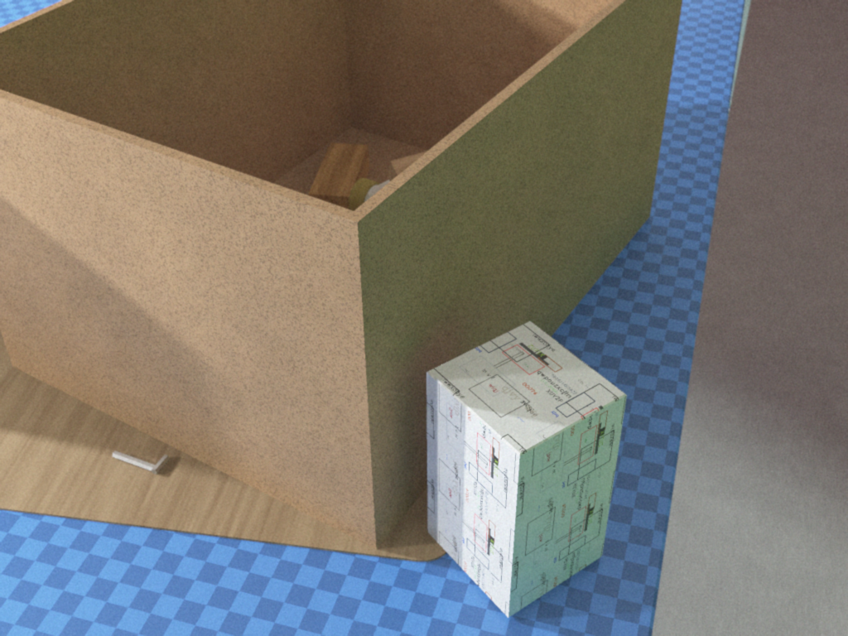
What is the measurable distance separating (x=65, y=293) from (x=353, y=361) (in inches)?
8.50

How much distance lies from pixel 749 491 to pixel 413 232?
122.5 cm

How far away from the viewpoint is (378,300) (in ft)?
1.61

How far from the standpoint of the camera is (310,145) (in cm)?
92.0

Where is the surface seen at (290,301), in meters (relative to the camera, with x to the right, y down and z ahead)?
(-0.065, -0.008, 0.505)

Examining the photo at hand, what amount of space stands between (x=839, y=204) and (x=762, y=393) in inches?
25.94

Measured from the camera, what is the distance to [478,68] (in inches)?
33.65

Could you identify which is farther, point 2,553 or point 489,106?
point 2,553

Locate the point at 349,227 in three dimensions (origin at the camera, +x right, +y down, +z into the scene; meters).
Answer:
(-0.033, -0.040, 0.454)

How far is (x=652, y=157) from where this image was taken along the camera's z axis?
80.2 cm

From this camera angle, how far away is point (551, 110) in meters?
0.60

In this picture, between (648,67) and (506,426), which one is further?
(648,67)

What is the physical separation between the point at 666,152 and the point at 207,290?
53.3cm

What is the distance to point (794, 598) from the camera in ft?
4.67

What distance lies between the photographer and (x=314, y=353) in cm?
51.8

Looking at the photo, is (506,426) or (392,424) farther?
(392,424)

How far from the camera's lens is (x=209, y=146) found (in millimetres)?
803
